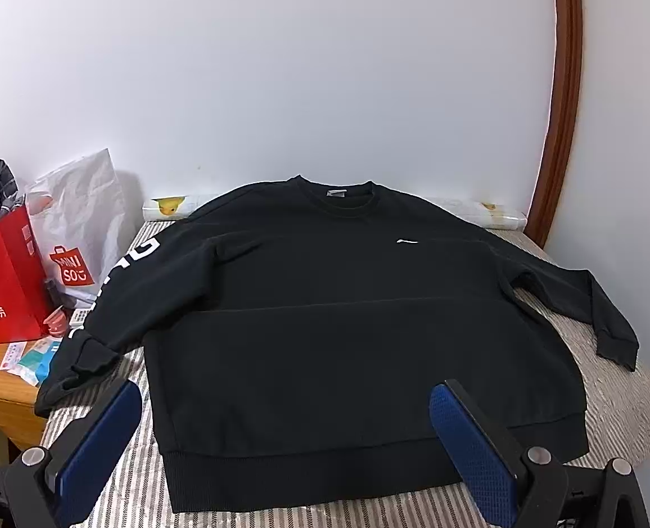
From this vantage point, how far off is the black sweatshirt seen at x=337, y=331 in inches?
16 inches.
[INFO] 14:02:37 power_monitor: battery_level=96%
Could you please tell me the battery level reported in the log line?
96%
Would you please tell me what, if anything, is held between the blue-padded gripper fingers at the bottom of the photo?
The grippers do not appear to be holding anything.
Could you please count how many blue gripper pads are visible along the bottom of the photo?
There are two blue gripper pads visible.
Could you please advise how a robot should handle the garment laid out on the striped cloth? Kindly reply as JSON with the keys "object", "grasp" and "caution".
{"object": "black sweatshirt", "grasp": "pinch the fabric gently at an edge, such as a cuff or the hem", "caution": "lift slowly and avoid pulling hard, so the fabric does not stretch or snag"}
